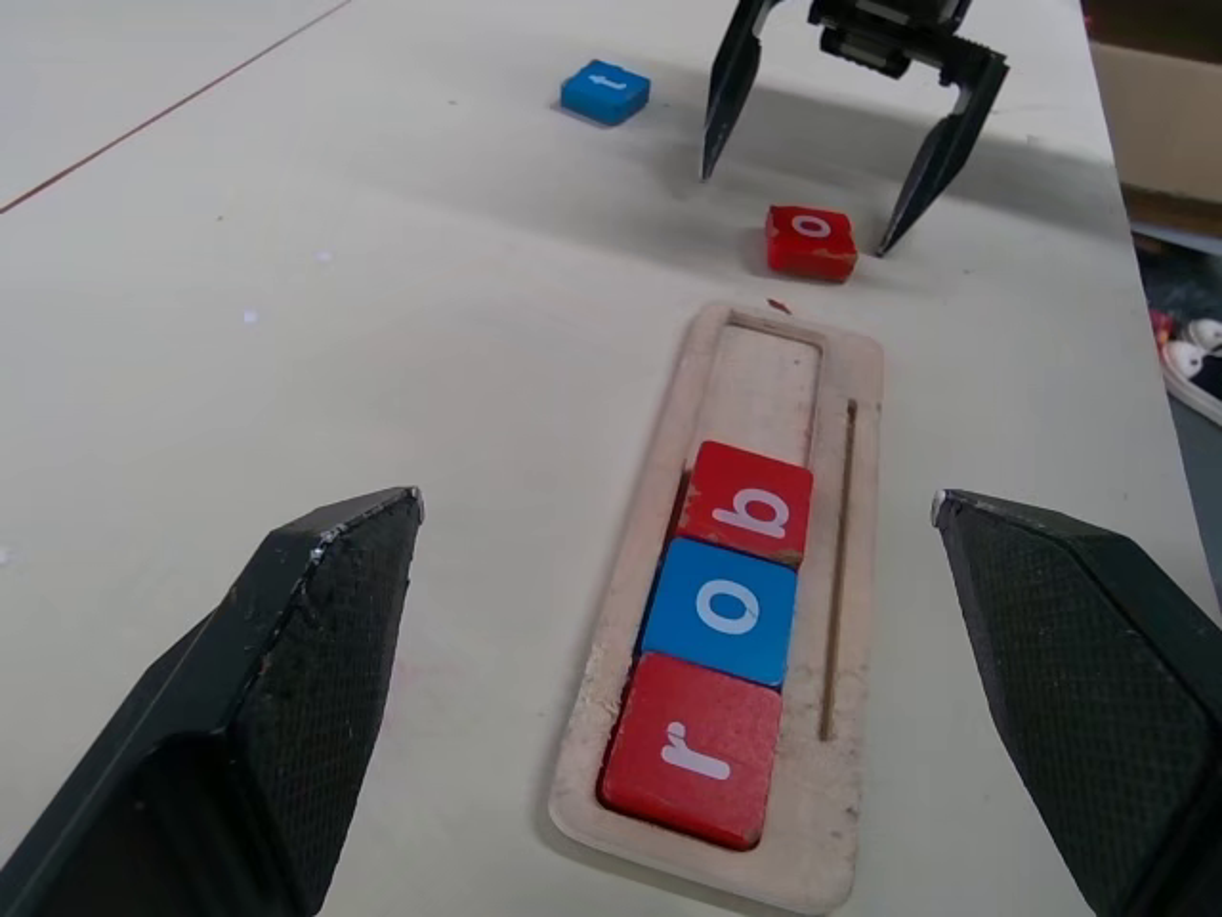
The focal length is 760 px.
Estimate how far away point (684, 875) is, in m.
0.13
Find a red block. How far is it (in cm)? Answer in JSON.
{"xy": [690, 763], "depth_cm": 13.8}
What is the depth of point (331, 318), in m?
0.23
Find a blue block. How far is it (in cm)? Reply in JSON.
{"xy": [722, 602], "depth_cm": 16.0}
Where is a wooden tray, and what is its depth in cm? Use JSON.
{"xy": [787, 390], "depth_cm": 21.3}
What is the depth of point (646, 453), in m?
0.20
